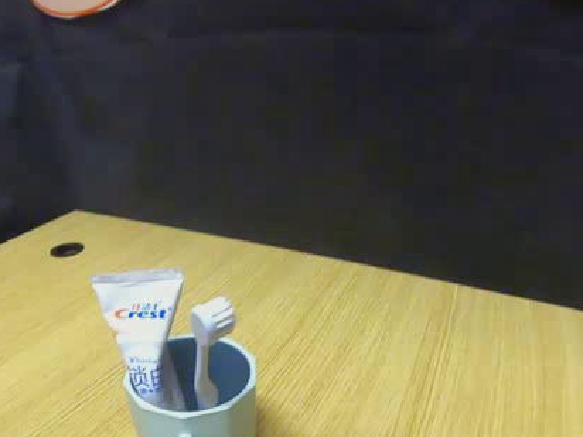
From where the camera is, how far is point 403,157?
44.8cm

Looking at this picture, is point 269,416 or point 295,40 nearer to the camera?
point 269,416

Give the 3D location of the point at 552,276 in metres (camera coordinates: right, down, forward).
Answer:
(0.293, 0.058, 0.436)

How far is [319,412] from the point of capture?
0.325 metres

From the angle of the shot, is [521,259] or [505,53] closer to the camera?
[505,53]

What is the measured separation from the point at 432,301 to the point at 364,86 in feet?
0.848

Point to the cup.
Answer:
[205, 434]

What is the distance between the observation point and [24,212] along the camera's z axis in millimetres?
740

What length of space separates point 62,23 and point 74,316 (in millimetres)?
441

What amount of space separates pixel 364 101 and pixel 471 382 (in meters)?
0.308

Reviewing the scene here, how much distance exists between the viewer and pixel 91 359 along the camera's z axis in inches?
14.78

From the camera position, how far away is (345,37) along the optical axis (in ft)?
1.313

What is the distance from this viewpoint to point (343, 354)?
0.392 meters

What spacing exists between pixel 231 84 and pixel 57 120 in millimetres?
311

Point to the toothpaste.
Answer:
(145,323)

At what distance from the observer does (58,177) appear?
2.228 feet

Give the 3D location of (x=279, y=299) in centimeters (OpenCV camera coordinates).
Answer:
(-1.1, 9.7, 47.9)

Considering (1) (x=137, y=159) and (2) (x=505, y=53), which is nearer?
(2) (x=505, y=53)

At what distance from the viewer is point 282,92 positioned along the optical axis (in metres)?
0.462
